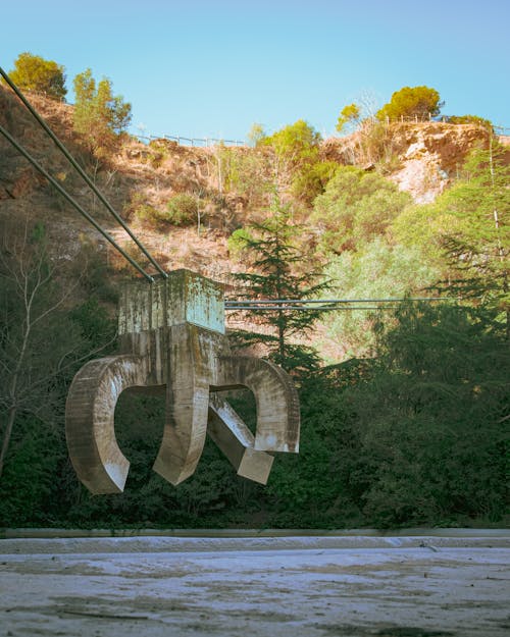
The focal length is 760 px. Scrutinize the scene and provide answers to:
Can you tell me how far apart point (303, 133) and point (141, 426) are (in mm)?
40794

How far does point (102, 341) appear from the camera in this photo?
25.0 metres

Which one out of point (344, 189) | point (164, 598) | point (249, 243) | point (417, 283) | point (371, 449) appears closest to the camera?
point (164, 598)

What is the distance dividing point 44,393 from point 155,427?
11.4 feet

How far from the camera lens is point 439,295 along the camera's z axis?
954 inches

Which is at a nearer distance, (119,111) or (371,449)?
(371,449)

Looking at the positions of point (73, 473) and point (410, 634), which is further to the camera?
point (73, 473)

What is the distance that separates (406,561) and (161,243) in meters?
38.2

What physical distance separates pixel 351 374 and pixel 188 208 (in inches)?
1023

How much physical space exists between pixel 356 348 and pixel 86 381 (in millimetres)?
25547

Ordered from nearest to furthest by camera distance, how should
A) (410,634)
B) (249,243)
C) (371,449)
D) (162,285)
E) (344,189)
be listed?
1. (410,634)
2. (162,285)
3. (371,449)
4. (249,243)
5. (344,189)

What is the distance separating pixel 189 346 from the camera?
631 cm

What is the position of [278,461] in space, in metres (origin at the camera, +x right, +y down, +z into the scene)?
(0.71, 4.22, 22.42)

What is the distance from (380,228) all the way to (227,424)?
3825 cm

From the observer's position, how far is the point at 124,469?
20.1 ft

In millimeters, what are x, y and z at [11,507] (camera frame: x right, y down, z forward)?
(-6492, 5035, 20266)

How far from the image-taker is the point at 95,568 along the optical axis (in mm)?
6793

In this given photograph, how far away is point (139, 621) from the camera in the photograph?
3.50m

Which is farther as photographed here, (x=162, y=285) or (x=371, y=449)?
(x=371, y=449)

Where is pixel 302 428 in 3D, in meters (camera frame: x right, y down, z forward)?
(1.47, 3.42, 23.59)

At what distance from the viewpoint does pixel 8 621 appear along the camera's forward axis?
3.40 meters

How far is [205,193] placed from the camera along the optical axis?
51.9 metres

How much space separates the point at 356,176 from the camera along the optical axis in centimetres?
4875
